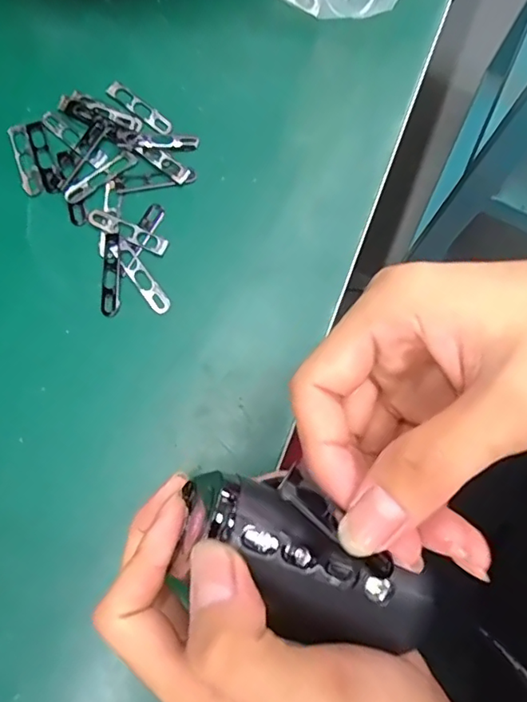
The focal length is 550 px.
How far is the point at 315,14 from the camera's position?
0.31m

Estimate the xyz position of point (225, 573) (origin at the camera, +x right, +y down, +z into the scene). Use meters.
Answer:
(-0.011, 0.063, 0.153)

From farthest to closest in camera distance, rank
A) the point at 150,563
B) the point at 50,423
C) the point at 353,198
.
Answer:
the point at 353,198 > the point at 50,423 > the point at 150,563

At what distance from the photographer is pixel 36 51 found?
310 mm

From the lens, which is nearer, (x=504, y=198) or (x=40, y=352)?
(x=40, y=352)

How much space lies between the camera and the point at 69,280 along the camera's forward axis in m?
0.28

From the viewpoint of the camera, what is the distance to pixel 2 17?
307mm

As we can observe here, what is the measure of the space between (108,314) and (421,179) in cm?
109.1

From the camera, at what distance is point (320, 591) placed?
170mm

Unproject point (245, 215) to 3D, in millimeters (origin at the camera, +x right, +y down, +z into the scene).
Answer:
(-10, -73, 292)

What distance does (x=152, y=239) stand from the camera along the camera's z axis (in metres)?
0.29

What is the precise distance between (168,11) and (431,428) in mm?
298

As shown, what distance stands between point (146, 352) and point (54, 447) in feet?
0.21

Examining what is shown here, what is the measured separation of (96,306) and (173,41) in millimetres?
167

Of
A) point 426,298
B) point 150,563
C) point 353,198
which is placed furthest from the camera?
point 353,198

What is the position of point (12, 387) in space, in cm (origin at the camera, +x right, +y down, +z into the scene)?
(-12.5, 1.8, 27.2)

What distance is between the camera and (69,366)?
0.900 feet

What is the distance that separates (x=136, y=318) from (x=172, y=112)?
12.1 centimetres

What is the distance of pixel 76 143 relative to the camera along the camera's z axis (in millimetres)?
299

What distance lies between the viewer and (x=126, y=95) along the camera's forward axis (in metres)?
0.31

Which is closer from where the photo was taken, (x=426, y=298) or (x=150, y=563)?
(x=426, y=298)

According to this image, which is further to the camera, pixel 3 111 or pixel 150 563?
pixel 3 111

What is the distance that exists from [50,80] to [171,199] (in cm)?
10.1
